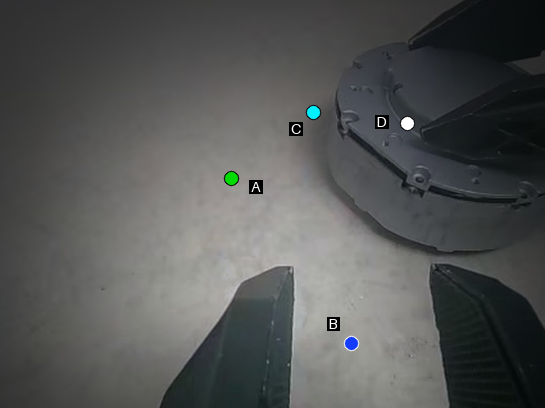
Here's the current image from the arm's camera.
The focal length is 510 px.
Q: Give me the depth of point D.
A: ~0.159 metres
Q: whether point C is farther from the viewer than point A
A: yes
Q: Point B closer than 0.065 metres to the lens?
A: no
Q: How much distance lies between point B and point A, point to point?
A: ~0.074 metres
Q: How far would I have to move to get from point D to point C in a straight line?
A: ~0.058 metres
